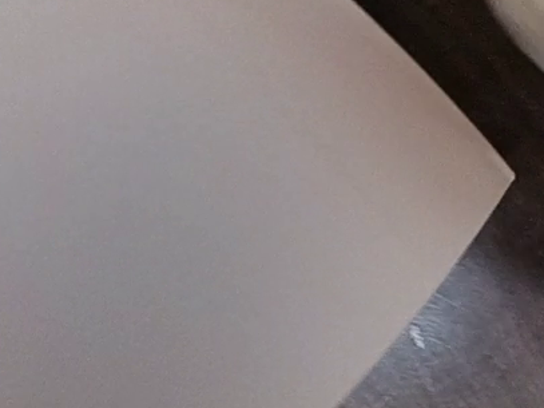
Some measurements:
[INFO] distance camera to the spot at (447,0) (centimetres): 11.4
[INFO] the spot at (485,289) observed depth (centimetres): 12.8
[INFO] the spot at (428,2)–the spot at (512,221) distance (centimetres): 6.8
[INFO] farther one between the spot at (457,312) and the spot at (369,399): spot at (369,399)
